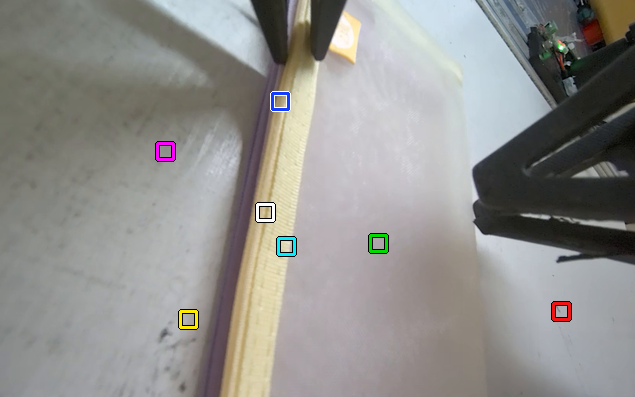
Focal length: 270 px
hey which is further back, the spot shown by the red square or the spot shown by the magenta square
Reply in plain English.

Measured from the camera, the farther of the spot shown by the red square and the spot shown by the magenta square is the spot shown by the red square.

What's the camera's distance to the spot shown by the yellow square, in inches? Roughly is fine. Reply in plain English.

From where the picture was taken, the spot shown by the yellow square is about 3 inches away.

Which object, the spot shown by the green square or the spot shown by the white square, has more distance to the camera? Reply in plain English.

Of the two, the spot shown by the green square and the spot shown by the white square, the farther is the spot shown by the green square.

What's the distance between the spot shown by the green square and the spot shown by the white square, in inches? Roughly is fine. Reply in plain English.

Measured point to point, the spot shown by the green square and the spot shown by the white square are 2 inches apart.

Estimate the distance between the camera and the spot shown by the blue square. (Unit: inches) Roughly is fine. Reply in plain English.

The spot shown by the blue square lies at roughly 4 inches from the camera.

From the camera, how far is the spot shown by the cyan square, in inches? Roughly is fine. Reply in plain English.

The spot shown by the cyan square is at a depth of 3 inches.

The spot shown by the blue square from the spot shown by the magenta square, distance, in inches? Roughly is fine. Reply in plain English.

The 3D distance between the spot shown by the blue square and the spot shown by the magenta square comes to 2 inches.

